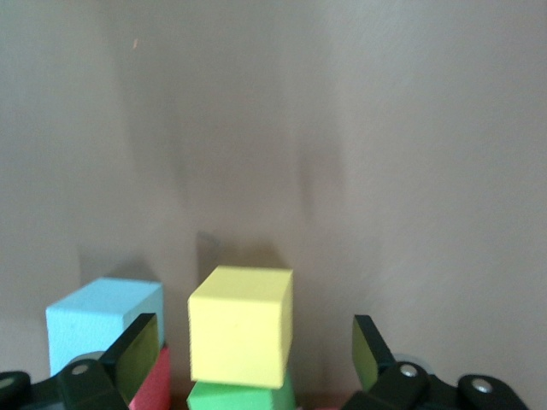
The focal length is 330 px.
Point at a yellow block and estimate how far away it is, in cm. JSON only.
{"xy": [240, 309], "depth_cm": 19.8}
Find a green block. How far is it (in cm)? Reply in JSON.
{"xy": [208, 396], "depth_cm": 20.9}
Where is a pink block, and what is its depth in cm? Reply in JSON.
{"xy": [152, 396], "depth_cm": 26.6}
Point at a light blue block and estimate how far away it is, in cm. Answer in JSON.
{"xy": [86, 320], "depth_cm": 22.9}
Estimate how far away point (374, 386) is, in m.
0.094
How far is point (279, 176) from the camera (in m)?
0.253
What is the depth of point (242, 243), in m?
0.266
